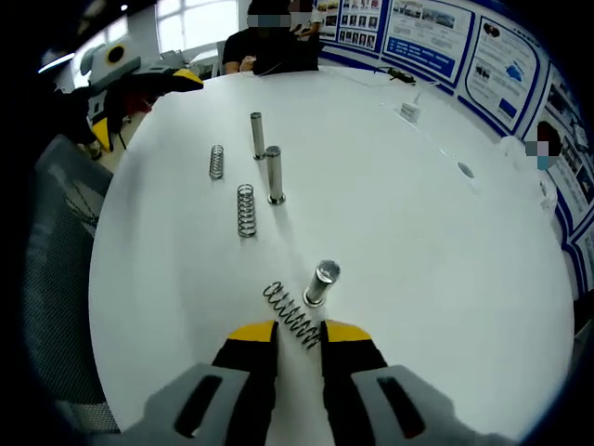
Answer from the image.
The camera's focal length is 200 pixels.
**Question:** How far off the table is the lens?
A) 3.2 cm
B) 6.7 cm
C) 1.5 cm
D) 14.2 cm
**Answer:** D)

